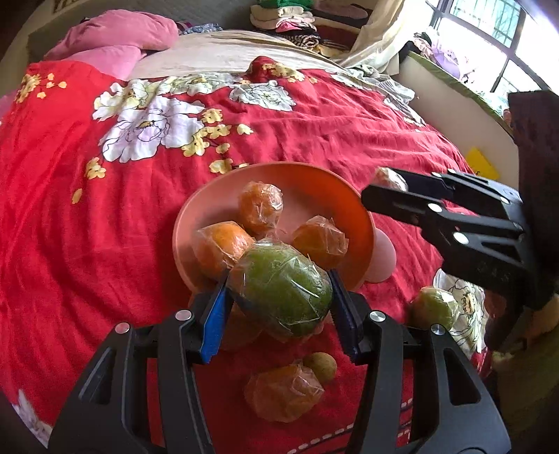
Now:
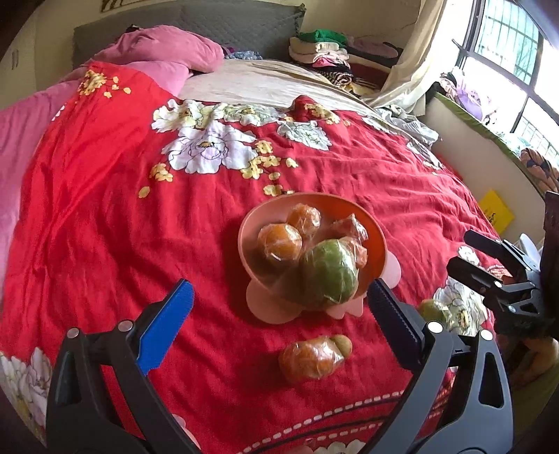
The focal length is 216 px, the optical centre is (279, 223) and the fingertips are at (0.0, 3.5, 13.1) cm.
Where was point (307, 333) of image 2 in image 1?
[277, 356]
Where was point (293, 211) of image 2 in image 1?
[244, 195]
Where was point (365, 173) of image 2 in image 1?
[338, 133]
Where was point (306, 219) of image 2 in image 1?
[263, 203]
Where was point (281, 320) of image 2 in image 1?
[237, 346]
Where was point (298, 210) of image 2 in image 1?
[250, 193]
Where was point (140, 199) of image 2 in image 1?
[74, 205]
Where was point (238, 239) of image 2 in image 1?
[172, 238]
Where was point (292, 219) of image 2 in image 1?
[245, 206]
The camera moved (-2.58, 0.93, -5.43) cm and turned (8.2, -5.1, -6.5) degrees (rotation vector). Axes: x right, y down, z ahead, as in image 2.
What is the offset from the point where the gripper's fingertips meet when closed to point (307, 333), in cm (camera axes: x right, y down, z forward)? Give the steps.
Match in image 1: (277, 356)
Lens distortion: significant, but it mostly cancels in the depth
Without the rotation = (277, 356) rotated by (-8.2, 5.1, 6.5) degrees = (278, 403)
Parallax in y = 403 - 333 = 70 px
Pixels from centre = 403 - 223 = 180 px
Depth = (focal length · move down - pixels from centre · move ahead) / parallax = (216 · 0.93 - 180 · (-5.43)) / 70 = (200.88 - (-977.4)) / 70 = 1178.28 / 70 = 16.8 cm
Right of the camera ≈ 2.4 cm
Down from the camera ≈ 9.5 cm
From the fingertips = (right, down, depth) - fingertips = (2.4, 9.5, 16.8) - (0.0, 3.5, 13.1) = (2.4, 6.0, 3.7) cm
Between the fingers? no
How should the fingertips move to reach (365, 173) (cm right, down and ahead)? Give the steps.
Match in image 1: (338, 133)
Lens distortion: small
Without the rotation = (338, 133) rotated by (-8.2, 5.1, 6.5) degrees = (364, 173)
Parallax in x = 364 - 365 = -1 px, too small to triangulate
Estimated depth ≈ 31.5 cm
Right of the camera ≈ 13.6 cm
Down from the camera ≈ -7.9 cm
From the fingertips = (right, down, depth) - fingertips = (13.6, -7.9, 31.5) - (0.0, 3.5, 13.1) = (13.6, -11.4, 18.4) cm
Between the fingers? no
